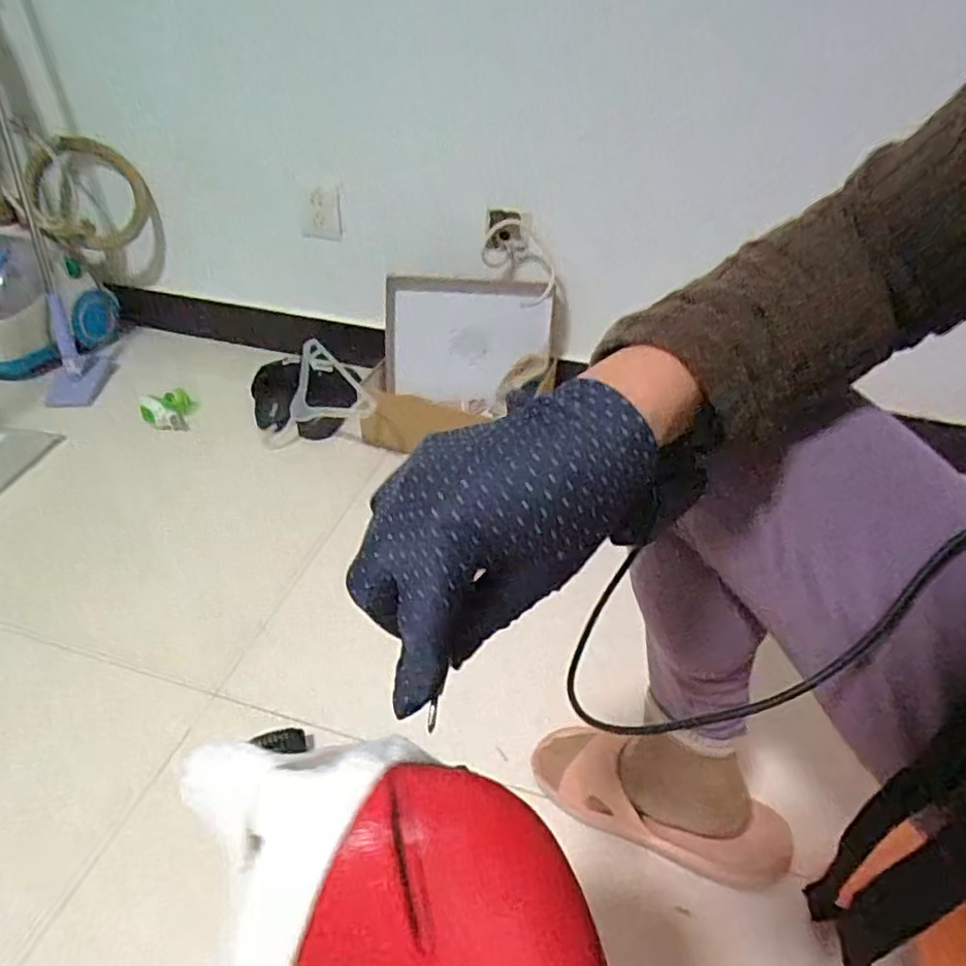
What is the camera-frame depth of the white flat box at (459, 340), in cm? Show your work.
Edges: (385, 340), (552, 340)
Real span across the line of sight ≈ 32.7 cm
Span in the image = 552 - 385 = 167 px
Focal length ≈ 640 px
Depth = focal length · real span / span in the image = 640 · 32.7 / 167 = 125.3 cm
